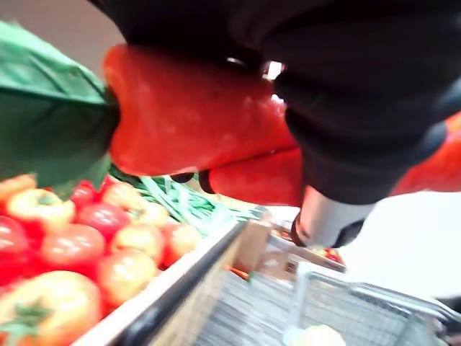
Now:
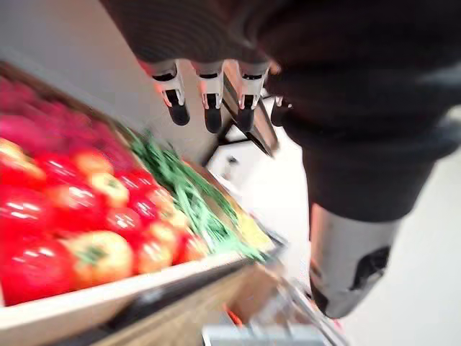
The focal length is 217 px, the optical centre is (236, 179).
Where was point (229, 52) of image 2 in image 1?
moved
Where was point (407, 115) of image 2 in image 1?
on the gripper
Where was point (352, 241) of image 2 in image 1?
moved
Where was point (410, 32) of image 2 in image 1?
on the gripper
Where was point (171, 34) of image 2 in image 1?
moved
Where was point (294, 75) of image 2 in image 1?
on the gripper
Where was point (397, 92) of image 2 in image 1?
on the gripper
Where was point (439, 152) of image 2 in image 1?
on the gripper
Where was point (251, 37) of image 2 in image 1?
on the gripper
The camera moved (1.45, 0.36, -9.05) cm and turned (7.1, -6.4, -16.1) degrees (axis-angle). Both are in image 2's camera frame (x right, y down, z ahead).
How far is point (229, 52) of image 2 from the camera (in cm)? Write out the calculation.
Same point in image 1: it moved, so can't triangulate
Depth ≈ 8.0 cm
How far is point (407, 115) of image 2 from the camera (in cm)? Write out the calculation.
Same point in image 1: it moves with the camera, so can't triangulate
Depth ≈ 5.1 cm
